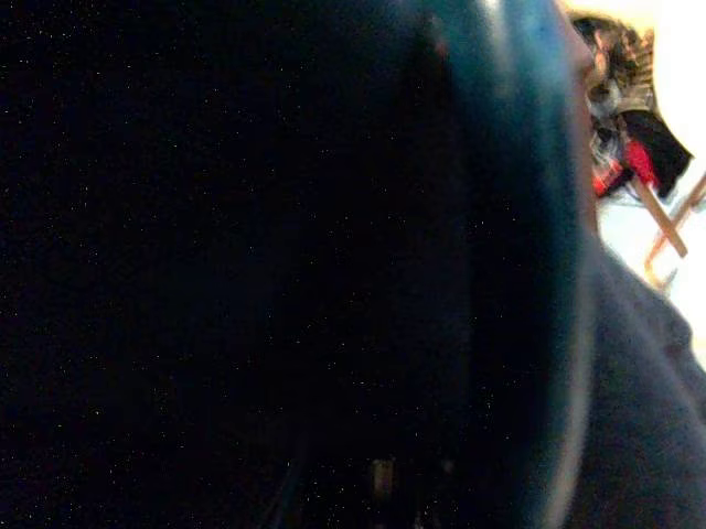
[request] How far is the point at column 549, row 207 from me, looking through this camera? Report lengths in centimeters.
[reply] 6.1 cm
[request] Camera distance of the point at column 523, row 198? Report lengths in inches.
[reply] 2.6 in
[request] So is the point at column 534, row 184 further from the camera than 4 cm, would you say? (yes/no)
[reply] yes
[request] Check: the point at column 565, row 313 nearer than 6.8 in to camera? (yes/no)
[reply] yes
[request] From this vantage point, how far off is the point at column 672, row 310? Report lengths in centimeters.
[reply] 9.3 cm
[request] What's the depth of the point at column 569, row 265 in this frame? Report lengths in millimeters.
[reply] 62 mm
